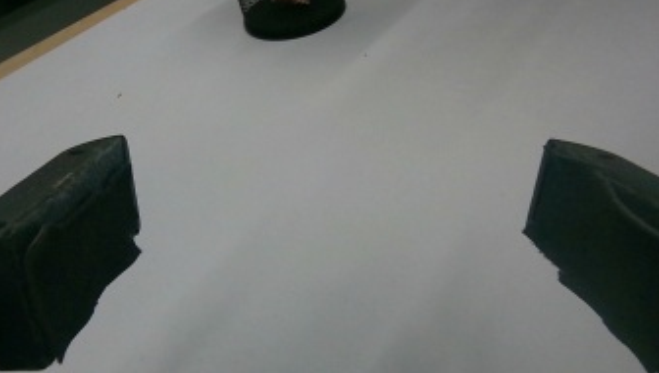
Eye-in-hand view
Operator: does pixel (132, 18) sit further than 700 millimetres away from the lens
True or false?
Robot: False
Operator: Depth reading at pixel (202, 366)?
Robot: 152 millimetres
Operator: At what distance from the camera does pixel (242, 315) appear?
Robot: 165 millimetres
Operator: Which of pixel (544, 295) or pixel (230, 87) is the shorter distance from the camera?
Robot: Pixel (544, 295)
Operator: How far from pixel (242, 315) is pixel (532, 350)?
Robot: 102 millimetres
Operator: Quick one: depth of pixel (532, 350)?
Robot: 143 millimetres
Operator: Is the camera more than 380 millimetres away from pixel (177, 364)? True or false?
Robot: False
